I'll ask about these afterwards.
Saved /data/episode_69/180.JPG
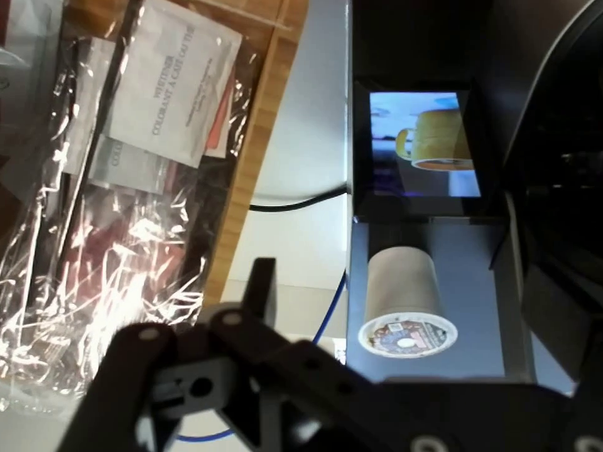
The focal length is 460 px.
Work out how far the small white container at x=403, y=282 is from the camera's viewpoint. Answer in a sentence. The depth is 23.2 centimeters.
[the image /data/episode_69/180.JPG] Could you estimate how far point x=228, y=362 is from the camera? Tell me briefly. 11.0 centimeters from the camera.
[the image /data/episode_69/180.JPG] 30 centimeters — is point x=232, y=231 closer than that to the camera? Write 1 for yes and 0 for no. 1
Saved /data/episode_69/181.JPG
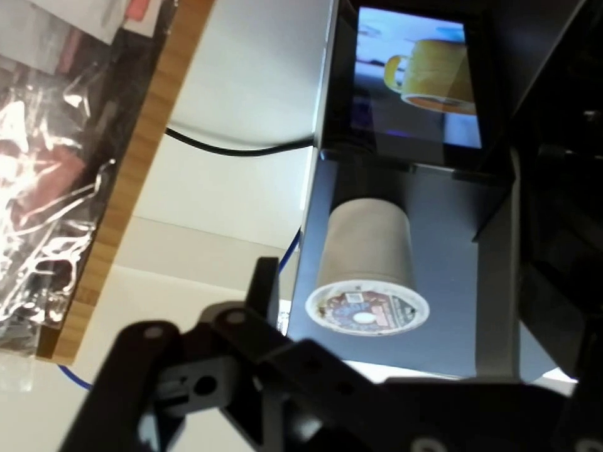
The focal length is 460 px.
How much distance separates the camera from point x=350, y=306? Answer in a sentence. It's about 18.3 centimeters away.
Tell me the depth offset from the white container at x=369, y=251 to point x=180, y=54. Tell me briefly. Close to -5.1 centimeters.
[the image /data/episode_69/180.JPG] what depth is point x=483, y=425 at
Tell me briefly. Somewhere near 8.3 centimeters.
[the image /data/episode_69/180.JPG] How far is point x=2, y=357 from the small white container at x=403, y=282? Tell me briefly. roughly 18.5 centimeters
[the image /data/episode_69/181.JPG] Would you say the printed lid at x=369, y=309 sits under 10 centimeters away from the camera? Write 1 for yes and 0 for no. 0
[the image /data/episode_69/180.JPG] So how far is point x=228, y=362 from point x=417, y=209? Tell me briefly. Best guess: 15.4 centimeters.
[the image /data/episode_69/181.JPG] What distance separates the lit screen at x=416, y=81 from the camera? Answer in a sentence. The depth is 21.3 centimeters.
